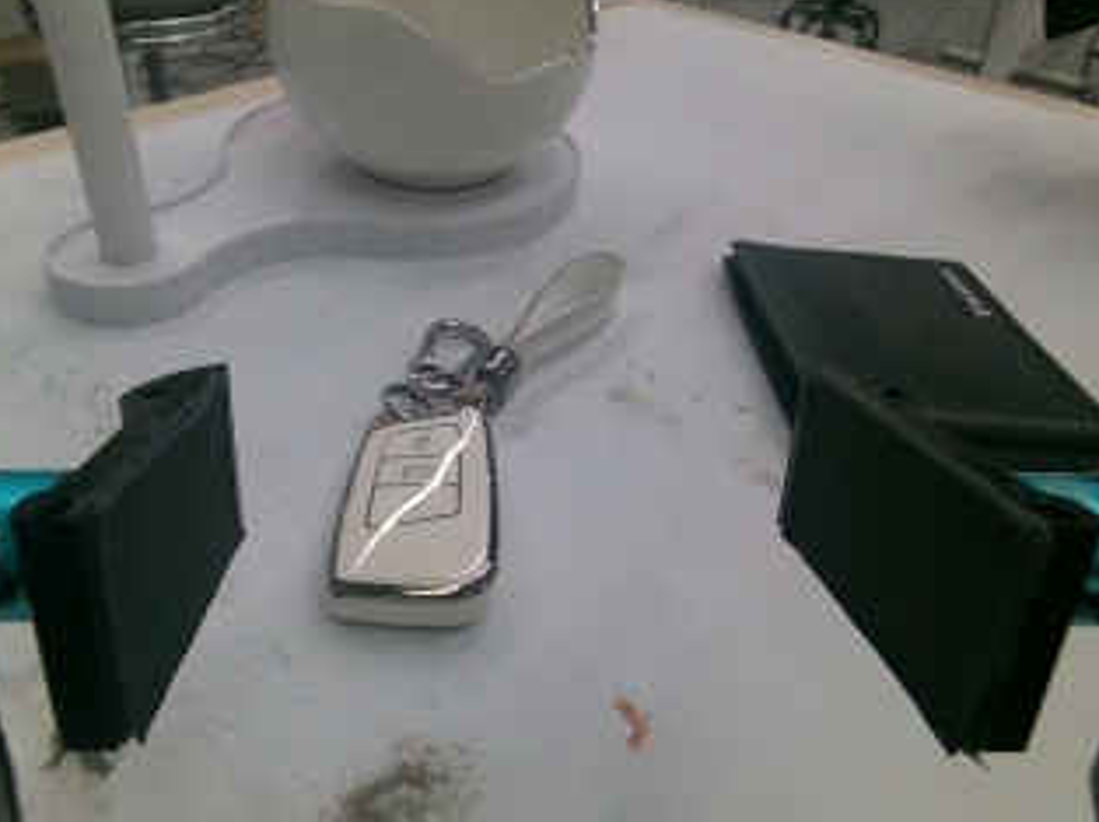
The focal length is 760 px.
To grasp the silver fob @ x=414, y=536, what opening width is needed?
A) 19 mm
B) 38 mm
B
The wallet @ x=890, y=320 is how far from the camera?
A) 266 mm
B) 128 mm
A
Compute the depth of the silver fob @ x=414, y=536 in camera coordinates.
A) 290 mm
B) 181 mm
B
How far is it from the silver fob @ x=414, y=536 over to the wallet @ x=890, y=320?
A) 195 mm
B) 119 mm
A
